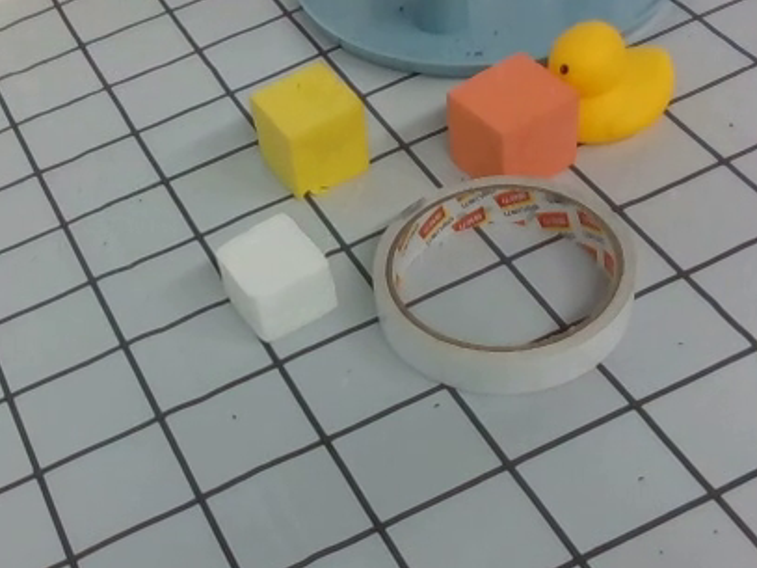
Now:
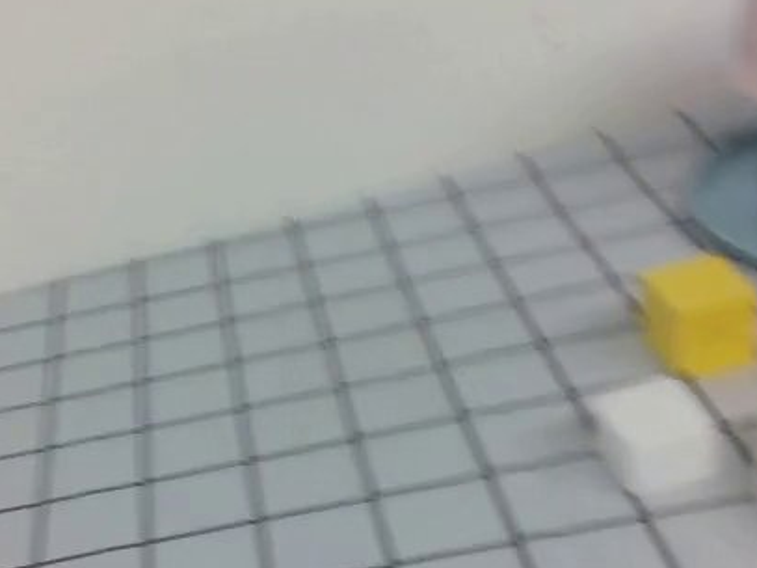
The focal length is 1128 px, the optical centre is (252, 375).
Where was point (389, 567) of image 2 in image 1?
[36, 475]
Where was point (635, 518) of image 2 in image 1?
[269, 365]
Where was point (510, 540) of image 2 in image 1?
[154, 416]
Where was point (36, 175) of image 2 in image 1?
out of view
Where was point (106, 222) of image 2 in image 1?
out of view
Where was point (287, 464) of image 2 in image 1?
out of view
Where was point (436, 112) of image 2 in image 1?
out of view
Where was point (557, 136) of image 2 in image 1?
out of view
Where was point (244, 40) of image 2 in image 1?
out of view
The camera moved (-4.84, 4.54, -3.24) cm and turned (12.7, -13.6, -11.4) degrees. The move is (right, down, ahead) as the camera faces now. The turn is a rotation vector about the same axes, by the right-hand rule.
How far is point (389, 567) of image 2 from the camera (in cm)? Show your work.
In image 1: (36, 475)
Lens distortion: small
Without the rotation = (36, 475) rotated by (-12.7, 13.6, 11.4) degrees = (261, 712)
Disparity in y = 712 − 567 = 145 px
Pixels from centre = 712 − 375 = 337 px
Depth = (focal length × move down − pixels from centre × move ahead) / disparity = (1128 × 4.54 − 337 × (-3.24)) / 145 = (5121.12 − (-1091.88)) / 145 = 6213 / 145 = 42.8 cm
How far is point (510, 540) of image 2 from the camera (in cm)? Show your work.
In image 1: (154, 416)
Lens distortion: small
Without the rotation = (154, 416) rotated by (-12.7, 13.6, 11.4) degrees = (392, 679)
Disparity in y = 679 − 540 = 139 px
Pixels from centre = 679 − 375 = 304 px
Depth = (focal length × move down − pixels from centre × move ahead) / disparity = (1128 × 4.54 − 304 × (-3.24)) / 139 = (5121.12 − (-984.96)) / 139 = 6106.08 / 139 = 43.9 cm
